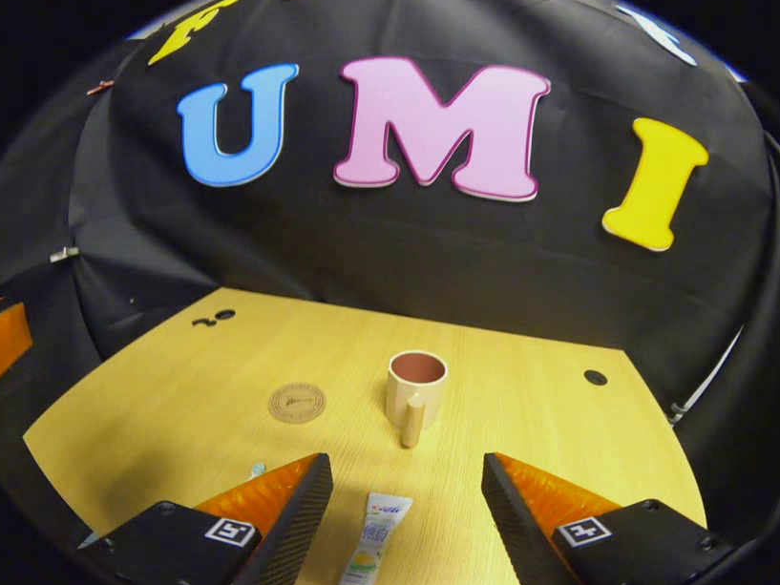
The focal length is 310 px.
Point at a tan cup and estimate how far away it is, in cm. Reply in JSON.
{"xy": [415, 366], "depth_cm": 42.9}
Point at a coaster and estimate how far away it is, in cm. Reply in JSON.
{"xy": [296, 402], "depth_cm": 43.0}
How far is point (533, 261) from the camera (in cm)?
54.8
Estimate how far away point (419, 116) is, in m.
0.404
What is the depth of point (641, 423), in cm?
39.7
